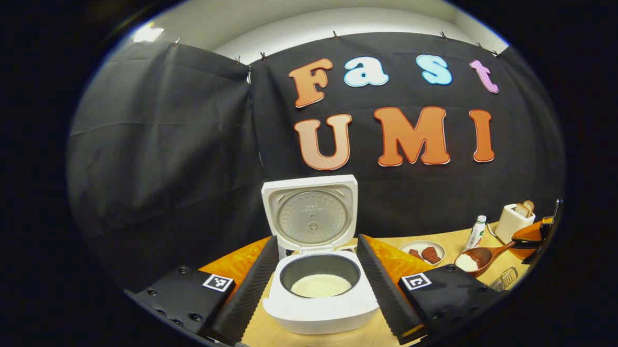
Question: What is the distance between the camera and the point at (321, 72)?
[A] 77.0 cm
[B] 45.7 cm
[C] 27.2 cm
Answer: [A] 77.0 cm

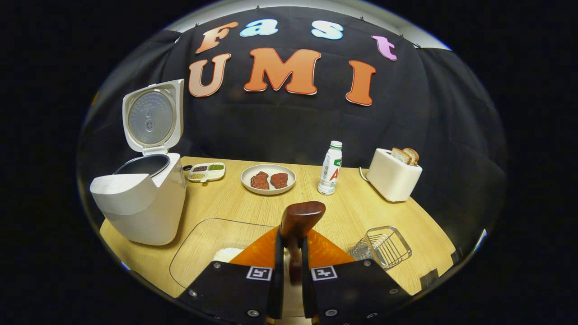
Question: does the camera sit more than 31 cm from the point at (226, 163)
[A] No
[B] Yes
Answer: [B] Yes

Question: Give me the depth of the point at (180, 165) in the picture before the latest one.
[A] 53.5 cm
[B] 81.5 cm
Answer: [A] 53.5 cm

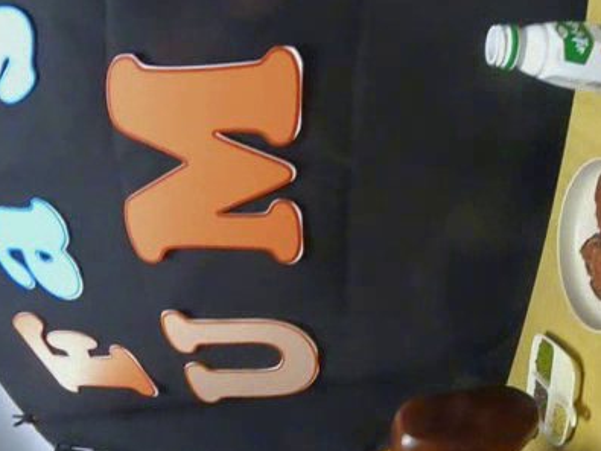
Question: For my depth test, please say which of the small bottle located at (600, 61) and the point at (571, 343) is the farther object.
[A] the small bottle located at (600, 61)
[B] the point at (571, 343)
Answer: [B] the point at (571, 343)

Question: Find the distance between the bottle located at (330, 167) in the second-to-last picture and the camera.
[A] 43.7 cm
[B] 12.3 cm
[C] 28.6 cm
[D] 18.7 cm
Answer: [A] 43.7 cm

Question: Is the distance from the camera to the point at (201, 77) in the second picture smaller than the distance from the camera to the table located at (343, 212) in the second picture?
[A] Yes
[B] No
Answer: [B] No

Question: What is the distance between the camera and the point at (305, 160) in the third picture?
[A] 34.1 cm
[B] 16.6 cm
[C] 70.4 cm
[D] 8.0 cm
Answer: [C] 70.4 cm

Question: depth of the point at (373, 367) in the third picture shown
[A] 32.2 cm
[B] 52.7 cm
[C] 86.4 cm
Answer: [C] 86.4 cm

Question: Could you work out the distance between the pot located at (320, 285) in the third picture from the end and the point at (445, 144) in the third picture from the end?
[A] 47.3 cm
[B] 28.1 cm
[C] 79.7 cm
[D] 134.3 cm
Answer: [C] 79.7 cm

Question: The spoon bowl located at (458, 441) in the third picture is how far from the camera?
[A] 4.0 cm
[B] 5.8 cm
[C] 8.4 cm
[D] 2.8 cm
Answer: [C] 8.4 cm

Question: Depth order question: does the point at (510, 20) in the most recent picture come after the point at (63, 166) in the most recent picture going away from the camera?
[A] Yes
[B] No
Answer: [B] No

